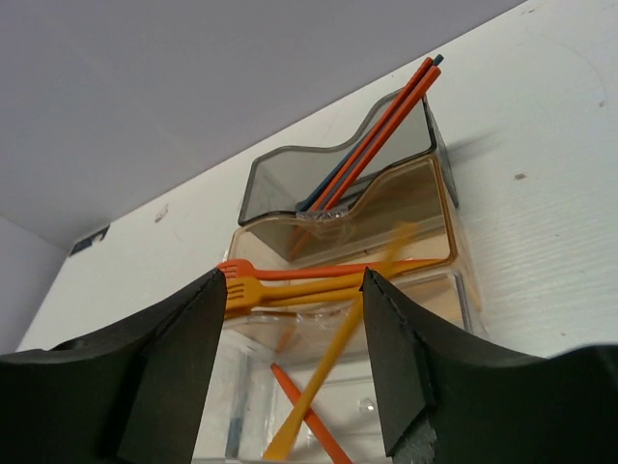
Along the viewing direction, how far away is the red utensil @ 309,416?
21.0 cm
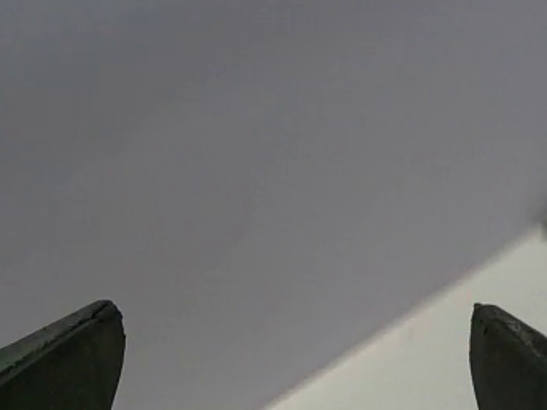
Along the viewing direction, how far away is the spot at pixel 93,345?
13.1 cm
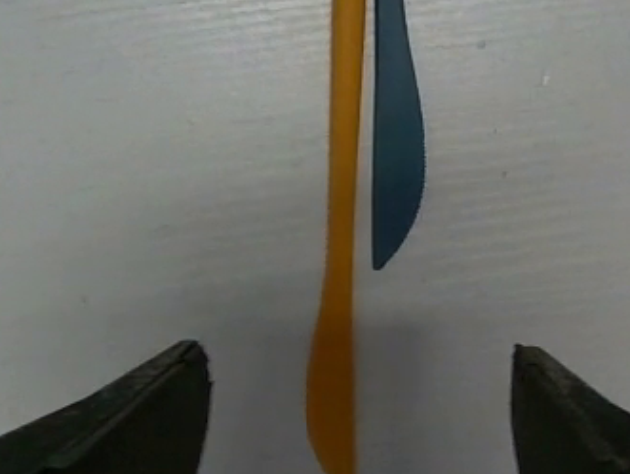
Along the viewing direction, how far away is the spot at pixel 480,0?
19.3 cm
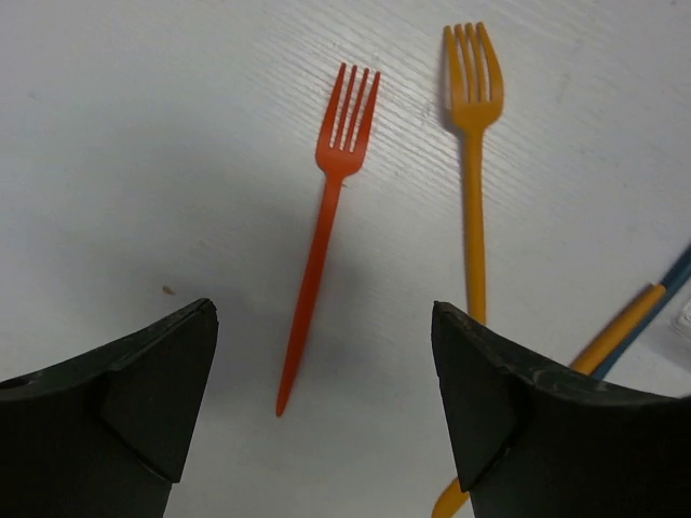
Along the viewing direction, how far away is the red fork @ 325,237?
20.6 cm
